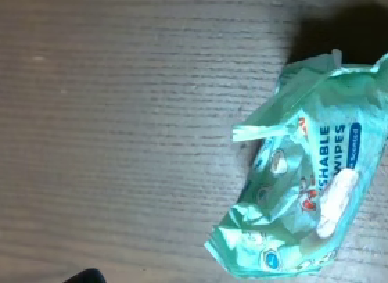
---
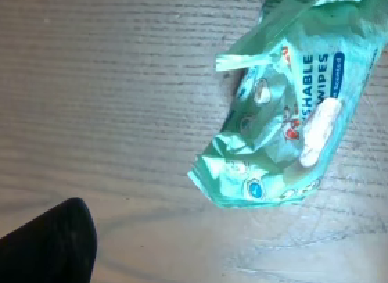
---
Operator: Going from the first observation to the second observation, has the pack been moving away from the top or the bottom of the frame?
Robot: the bottom
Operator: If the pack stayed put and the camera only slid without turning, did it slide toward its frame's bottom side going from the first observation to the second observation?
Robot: yes
